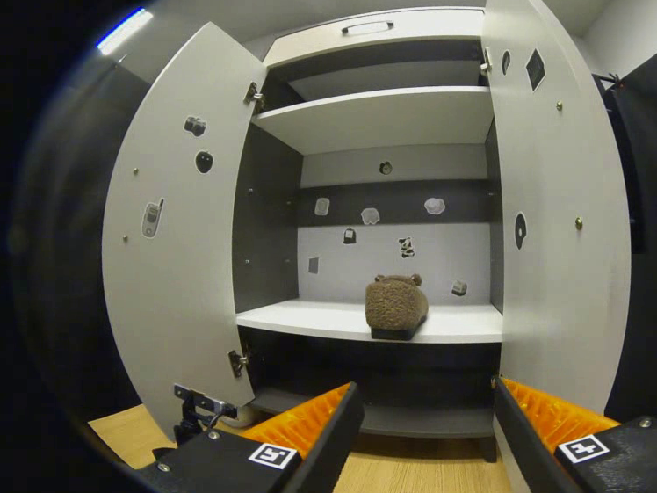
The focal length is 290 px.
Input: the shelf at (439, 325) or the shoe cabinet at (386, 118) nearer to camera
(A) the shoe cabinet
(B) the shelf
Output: (B) the shelf
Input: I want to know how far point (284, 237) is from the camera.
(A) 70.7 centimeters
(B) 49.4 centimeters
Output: (A) 70.7 centimeters
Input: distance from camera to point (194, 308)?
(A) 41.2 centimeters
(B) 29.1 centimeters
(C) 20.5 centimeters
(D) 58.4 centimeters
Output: (A) 41.2 centimeters
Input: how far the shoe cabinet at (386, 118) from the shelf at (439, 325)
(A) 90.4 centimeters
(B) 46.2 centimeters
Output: (B) 46.2 centimeters
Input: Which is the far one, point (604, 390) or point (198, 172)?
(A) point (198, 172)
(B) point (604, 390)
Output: (A) point (198, 172)
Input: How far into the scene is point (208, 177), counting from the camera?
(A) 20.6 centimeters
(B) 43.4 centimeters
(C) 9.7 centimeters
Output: (B) 43.4 centimeters
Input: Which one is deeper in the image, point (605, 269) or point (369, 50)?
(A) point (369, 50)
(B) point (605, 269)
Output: (A) point (369, 50)
